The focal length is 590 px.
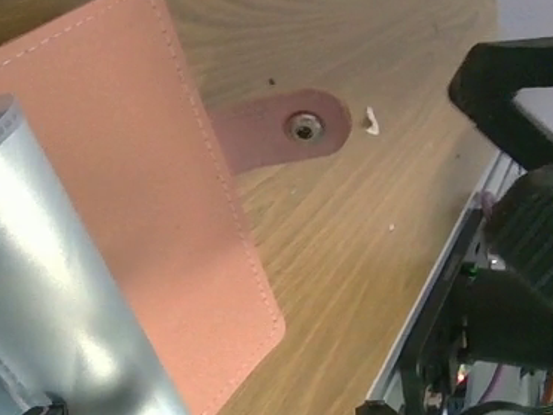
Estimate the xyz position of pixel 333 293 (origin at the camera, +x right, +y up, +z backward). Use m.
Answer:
(0.024, -0.037, -0.253)

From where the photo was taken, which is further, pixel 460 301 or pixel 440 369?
pixel 460 301

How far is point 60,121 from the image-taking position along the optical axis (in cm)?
11.3

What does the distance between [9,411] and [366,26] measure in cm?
23.6

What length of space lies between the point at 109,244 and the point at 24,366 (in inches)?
1.67

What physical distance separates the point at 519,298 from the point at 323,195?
19.8 cm

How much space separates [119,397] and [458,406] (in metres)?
0.366

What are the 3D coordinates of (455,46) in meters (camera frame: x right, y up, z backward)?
(0.122, 0.111, -0.424)

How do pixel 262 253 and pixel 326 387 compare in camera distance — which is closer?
pixel 262 253

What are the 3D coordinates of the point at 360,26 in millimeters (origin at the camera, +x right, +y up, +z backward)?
(37, 81, -272)

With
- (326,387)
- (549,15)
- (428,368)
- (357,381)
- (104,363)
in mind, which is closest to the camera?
(104,363)

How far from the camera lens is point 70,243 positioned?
0.296 ft

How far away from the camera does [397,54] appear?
31.8cm

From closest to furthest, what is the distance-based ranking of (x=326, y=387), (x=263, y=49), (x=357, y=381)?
1. (x=263, y=49)
2. (x=326, y=387)
3. (x=357, y=381)

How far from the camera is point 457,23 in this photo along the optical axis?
427 mm

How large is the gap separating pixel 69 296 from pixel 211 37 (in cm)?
10.6

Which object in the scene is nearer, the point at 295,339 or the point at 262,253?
the point at 262,253

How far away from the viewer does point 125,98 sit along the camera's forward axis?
128 millimetres

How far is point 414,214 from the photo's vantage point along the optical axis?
350mm

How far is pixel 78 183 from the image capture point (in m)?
0.117

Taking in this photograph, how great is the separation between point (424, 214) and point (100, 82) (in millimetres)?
278

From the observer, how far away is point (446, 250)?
417mm

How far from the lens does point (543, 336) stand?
0.366 m
